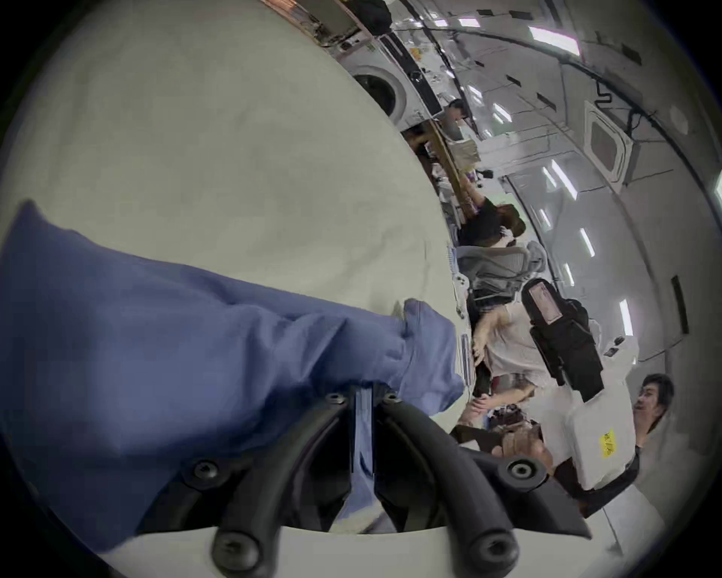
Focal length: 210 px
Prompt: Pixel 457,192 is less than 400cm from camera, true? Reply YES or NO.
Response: YES

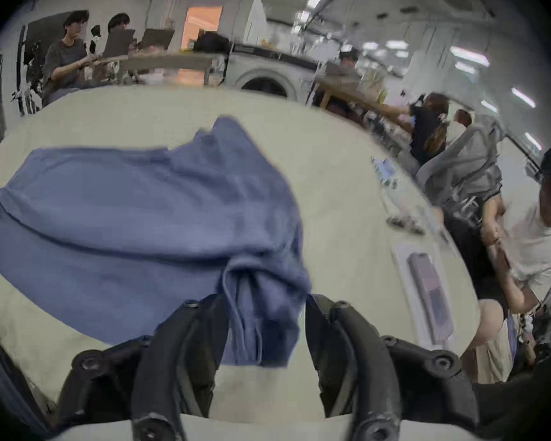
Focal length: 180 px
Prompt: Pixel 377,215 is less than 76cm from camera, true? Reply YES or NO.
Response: YES

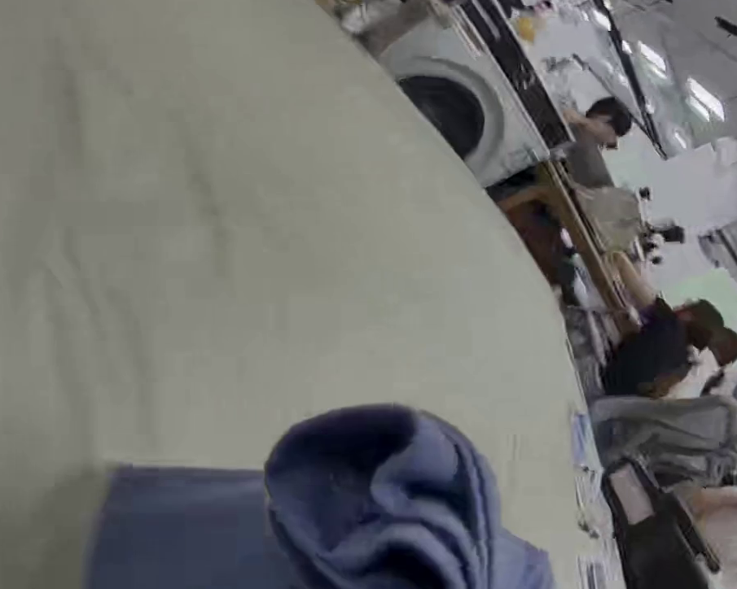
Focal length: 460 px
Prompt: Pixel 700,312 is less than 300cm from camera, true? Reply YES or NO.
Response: YES

